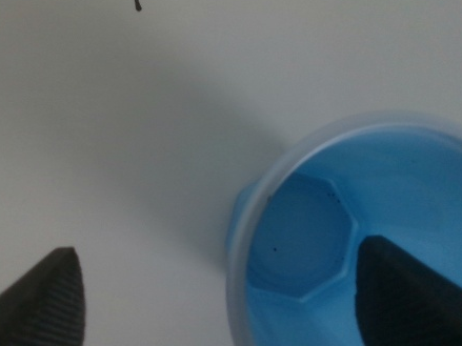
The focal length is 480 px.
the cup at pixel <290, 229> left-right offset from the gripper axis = 2.7 cm to the right
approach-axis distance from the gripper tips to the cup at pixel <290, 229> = 5.7 cm
